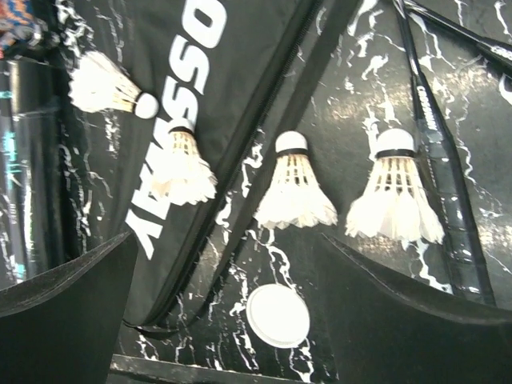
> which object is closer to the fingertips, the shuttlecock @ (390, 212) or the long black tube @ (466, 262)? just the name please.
shuttlecock
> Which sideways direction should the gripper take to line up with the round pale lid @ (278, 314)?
right
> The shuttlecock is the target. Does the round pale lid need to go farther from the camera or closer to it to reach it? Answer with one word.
closer
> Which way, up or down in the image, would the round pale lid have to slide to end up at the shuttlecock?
up
